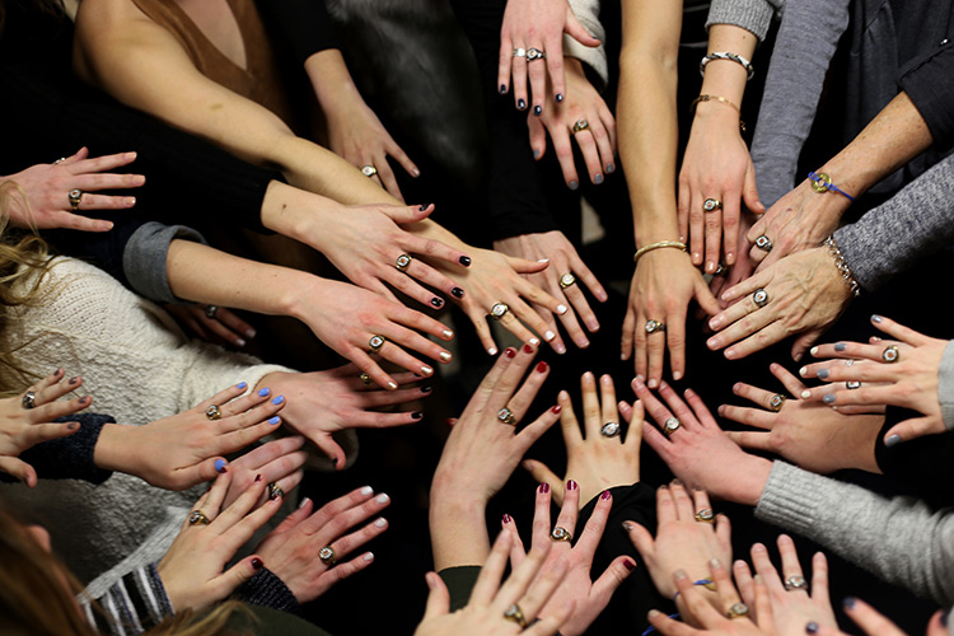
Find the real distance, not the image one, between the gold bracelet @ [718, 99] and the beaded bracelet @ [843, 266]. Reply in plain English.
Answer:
The distance from the gold bracelet @ [718, 99] to the beaded bracelet @ [843, 266] is 236 millimetres.
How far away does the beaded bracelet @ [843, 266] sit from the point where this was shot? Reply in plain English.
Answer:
The depth of the beaded bracelet @ [843, 266] is 1049 millimetres.
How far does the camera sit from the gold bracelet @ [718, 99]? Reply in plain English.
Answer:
Seen from the camera, the gold bracelet @ [718, 99] lies at a depth of 1142 millimetres.
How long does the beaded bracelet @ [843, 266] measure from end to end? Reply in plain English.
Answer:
Lengthwise, the beaded bracelet @ [843, 266] comes in at around 67 millimetres.
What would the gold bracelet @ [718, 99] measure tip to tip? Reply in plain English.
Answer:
Lengthwise, the gold bracelet @ [718, 99] comes in at around 62 millimetres.
